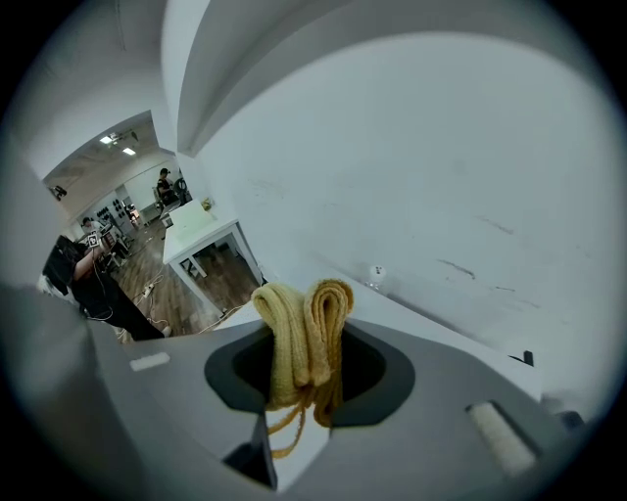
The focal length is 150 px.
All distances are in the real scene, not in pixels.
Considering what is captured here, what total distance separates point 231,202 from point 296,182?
0.770 metres

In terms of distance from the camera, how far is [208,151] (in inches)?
32.20

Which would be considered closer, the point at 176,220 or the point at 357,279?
the point at 357,279

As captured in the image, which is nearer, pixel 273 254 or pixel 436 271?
pixel 436 271

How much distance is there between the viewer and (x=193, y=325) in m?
1.197

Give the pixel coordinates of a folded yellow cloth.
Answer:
(304, 329)

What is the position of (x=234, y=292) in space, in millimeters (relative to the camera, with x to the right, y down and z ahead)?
(-863, 503, 1469)

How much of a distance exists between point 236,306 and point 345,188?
1519 millimetres

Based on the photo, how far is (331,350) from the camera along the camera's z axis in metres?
0.083

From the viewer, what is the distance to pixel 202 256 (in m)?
2.084

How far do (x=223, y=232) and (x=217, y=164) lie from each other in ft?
1.620

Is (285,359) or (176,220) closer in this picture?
(285,359)

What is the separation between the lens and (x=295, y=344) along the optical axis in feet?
0.261

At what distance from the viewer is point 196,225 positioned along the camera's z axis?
107.5cm

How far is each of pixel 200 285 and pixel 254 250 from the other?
3.983ft

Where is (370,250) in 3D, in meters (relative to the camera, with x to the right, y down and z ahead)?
(0.132, 0.011, 0.328)

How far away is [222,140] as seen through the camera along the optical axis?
0.570m

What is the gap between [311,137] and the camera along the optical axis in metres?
0.276
